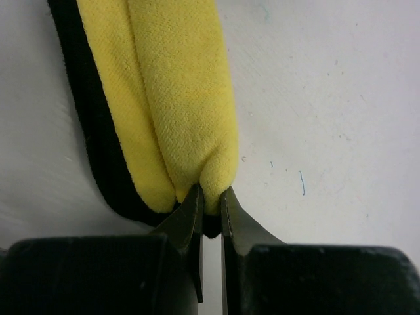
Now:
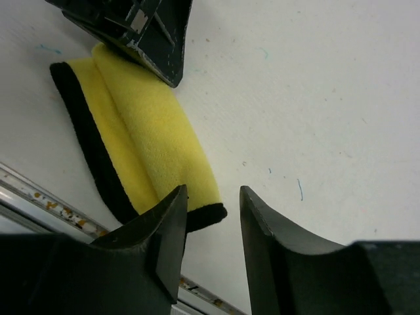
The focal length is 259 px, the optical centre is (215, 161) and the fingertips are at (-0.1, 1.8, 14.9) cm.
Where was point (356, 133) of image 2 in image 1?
[355, 113]
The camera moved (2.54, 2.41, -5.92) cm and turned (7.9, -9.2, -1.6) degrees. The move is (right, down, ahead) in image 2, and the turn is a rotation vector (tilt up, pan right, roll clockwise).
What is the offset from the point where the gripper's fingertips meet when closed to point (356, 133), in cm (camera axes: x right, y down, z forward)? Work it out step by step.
In image 1: (355, 113)
Lens distortion: small
With the camera's turn undone = (355, 113) rotated by (-7.9, 9.2, 1.6) degrees = (412, 151)
Disparity in x = 412 − 356 = 56 px
Pixels from centre = 412 − 215 = 197 px
Depth = (focal length × move right − pixels from centre × move ahead) / disparity = (259 × 2.54 − 197 × (-5.92)) / 56 = (657.86 − (-1166.24)) / 56 = 1824.1 / 56 = 32.6 cm
Right of the camera ≈ 17.9 cm
Down from the camera ≈ -3.6 cm
From the fingertips = (right, down, depth) − fingertips = (17.9, -3.6, 32.6) − (-0.1, 1.8, 14.9) = (18.0, -5.4, 17.7) cm
Is that point where the fingertips would close? no
